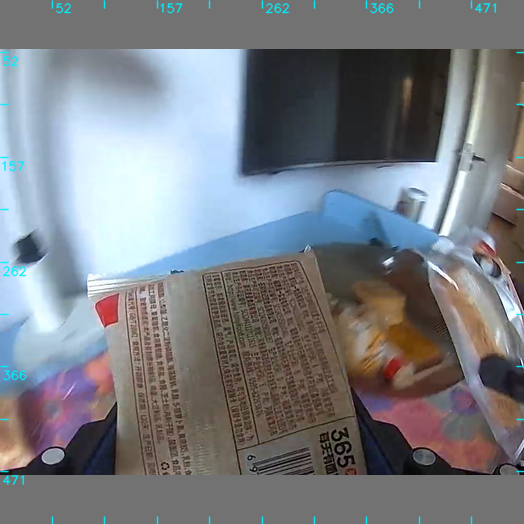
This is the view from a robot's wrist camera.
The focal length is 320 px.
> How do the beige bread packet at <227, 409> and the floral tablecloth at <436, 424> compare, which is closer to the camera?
The beige bread packet
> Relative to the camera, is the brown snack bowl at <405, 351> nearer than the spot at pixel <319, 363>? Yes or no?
No
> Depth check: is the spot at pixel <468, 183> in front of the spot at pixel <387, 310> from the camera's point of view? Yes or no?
No
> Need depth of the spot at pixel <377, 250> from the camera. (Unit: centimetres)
About 47.4 cm
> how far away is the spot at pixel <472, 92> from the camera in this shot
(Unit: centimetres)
About 136.6 cm
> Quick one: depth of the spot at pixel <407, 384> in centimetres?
About 30.9 cm
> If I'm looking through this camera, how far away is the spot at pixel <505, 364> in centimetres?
About 13.7 cm
